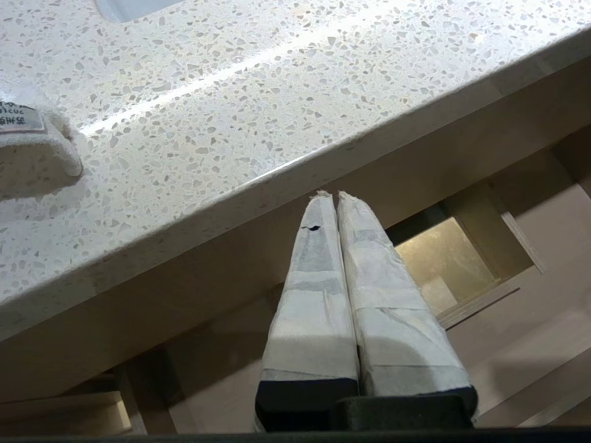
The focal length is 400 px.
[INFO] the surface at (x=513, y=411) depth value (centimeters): 64.6
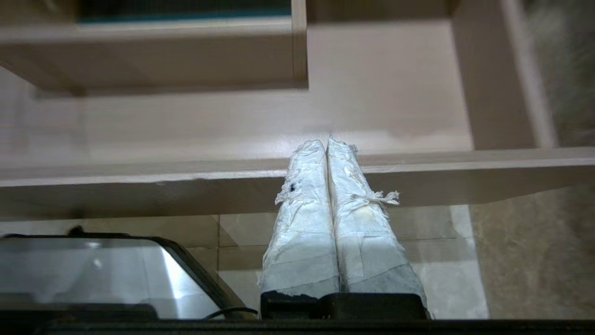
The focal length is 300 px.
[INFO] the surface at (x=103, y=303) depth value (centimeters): 40.5
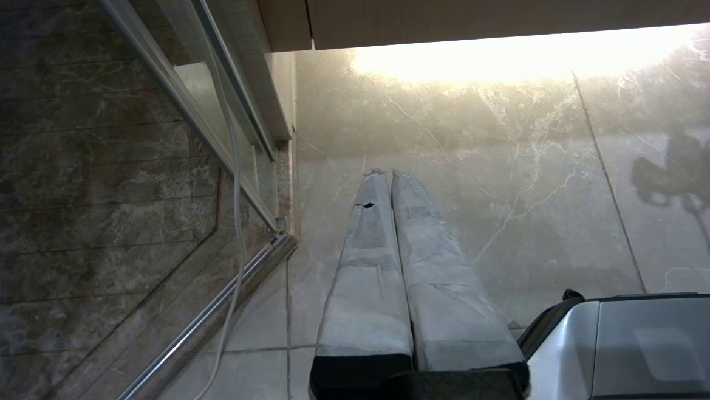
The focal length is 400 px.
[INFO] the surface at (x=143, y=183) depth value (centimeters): 68.4
